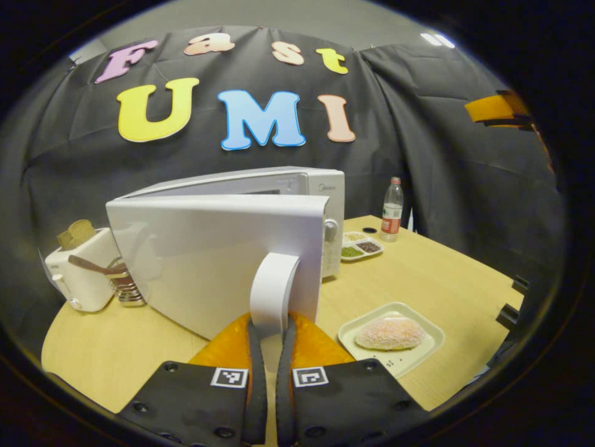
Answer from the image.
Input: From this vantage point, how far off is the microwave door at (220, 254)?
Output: 0.145 meters
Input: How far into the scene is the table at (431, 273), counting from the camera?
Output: 0.437 meters
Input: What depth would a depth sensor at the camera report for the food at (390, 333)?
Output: 0.248 meters
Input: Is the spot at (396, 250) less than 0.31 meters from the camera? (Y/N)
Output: N
